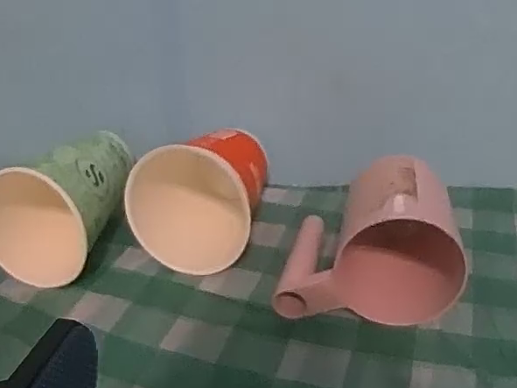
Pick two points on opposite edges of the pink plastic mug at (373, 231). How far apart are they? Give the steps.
Actual span ≈ 10.1 cm
Edges: (368, 319), (378, 159)
Apparent span = √((378 − 368)² + (319 − 159)²) = 160 px
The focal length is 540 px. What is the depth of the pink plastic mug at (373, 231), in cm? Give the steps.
Distance = focal length × actual span / apparent span = 540 × 10.1 / 160 = 34.1 cm
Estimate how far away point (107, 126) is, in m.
0.459
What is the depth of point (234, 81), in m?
0.427
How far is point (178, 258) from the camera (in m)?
0.355
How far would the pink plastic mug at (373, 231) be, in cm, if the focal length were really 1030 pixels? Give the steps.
Distance = focal length × actual span / apparent span = 1030 × 10.1 / 160 = 65.0 cm
